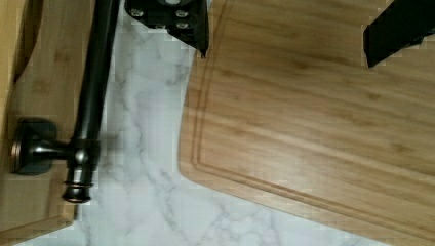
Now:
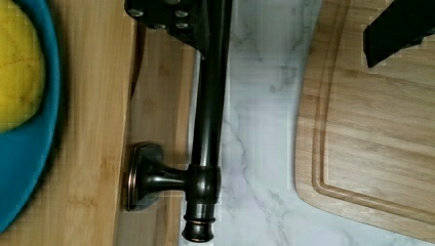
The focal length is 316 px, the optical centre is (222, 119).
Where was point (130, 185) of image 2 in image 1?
[14, 153]
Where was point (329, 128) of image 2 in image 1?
[207, 117]
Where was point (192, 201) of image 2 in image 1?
[72, 168]
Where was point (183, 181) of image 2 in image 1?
[64, 152]
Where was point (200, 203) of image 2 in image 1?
[79, 169]
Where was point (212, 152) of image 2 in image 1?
[93, 126]
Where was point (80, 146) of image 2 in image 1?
out of view
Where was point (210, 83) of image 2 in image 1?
[95, 70]
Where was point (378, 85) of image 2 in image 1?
[246, 83]
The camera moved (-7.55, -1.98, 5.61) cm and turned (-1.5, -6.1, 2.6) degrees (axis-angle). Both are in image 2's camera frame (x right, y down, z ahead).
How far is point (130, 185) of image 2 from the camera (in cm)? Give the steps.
Same point in image 1: (14, 153)
Lens distortion: small
Without the rotation = (14, 153) rotated by (1.5, 6.1, -2.6) degrees = (61, 151)
Disparity in x = 61 - 130 = -69 px
Pixels from centre = 61 - 222 = -161 px
Depth = (focal length * move right - pixels from centre * move ahead) / disparity = (316 * (-7.55) - (-161) * 5.61) / (-69) = (-2385.8 - (-903.21)) / (-69) = -1482.59 / (-69) = 21.5 cm
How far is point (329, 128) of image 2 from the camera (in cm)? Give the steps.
Same point in image 1: (207, 117)
Lens distortion: small
Without the rotation = (207, 117) rotated by (1.5, 6.1, -2.6) degrees = (240, 109)
Disparity in x = 240 - 329 = -89 px
Pixels from centre = 240 - 222 = 18 px
Depth = (focal length * move right - pixels from centre * move ahead) / disparity = (316 * (-7.55) - 18 * 5.61) / (-89) = (-2385.8 - 100.98) / (-89) = -2486.78 / (-89) = 27.9 cm
